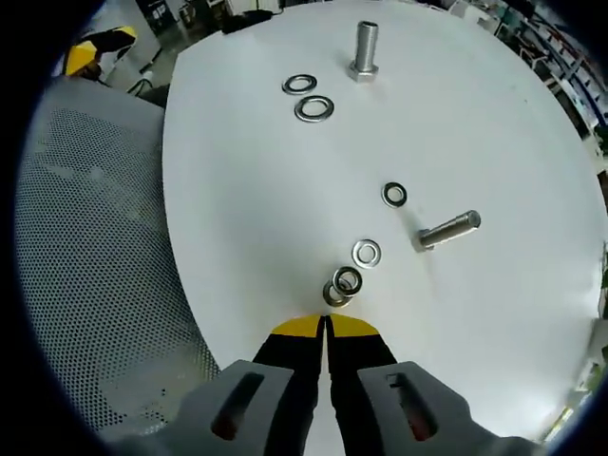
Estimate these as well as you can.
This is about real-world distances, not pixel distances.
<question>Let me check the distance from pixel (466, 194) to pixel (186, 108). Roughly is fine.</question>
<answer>approx 325 mm</answer>
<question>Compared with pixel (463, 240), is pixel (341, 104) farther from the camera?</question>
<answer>Yes</answer>
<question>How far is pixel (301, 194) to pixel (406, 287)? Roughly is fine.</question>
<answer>roughly 100 mm</answer>
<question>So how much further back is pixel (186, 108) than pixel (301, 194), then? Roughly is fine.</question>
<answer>by 39 mm</answer>
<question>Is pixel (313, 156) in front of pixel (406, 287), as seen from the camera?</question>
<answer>No</answer>
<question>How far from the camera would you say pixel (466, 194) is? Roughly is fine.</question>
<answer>Estimated at 138 mm.</answer>
